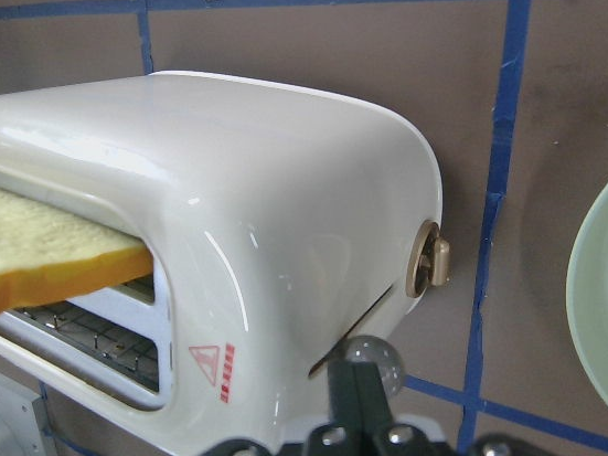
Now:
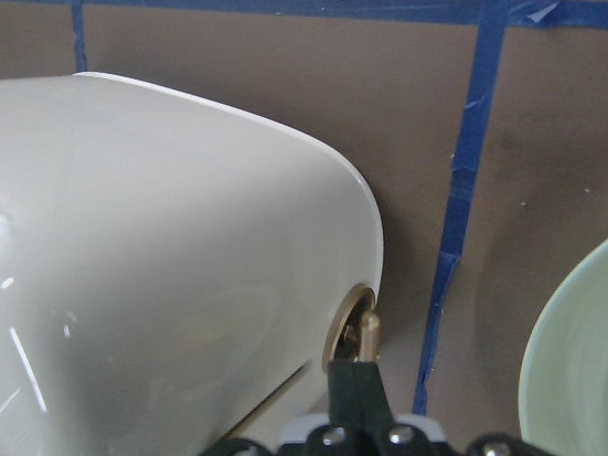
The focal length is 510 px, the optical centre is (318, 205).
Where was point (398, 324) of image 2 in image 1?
[453, 260]
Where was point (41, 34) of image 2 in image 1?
[108, 42]
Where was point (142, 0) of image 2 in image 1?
[205, 3]
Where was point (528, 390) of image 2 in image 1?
[572, 294]
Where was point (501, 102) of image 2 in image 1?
[532, 59]
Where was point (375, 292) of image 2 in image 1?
[439, 227]
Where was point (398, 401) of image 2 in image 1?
[457, 328]
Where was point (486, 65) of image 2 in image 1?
[517, 30]
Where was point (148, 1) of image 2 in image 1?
[211, 3]
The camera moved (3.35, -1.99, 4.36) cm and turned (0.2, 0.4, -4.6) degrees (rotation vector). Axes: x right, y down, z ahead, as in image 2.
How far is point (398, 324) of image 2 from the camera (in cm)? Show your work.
In image 1: (453, 260)
Lens distortion: small
With the camera's turn undone = (453, 260) rotated by (-0.2, -0.4, 4.6) degrees = (444, 272)
Shift in y = 272 − 324 = -52 px
Pixels from centre = 272 − 205 = 67 px
Depth = (focal length × move down − pixels from centre × move ahead) ÷ shift = (510 × (-1.99) − 67 × 4.36) ÷ (-52) = (-1014.9 − 292.12) ÷ (-52) = -1307.02 ÷ (-52) = 25.1 cm
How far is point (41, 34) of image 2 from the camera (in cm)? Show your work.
In image 1: (108, 42)
Lens distortion: small
With the camera's turn undone = (108, 42) rotated by (-0.2, -0.4, 4.6) degrees = (118, 27)
Shift in x = 118 − 41 = 77 px
Pixels from centre = 118 − 318 = -200 px
Depth = (focal length × move right − pixels from centre × move ahead) ÷ shift = (510 × 3.35 − (-200) × 4.36) ÷ 77 = (1708.5 − (-872)) ÷ 77 = 2580.5 ÷ 77 = 33.5 cm
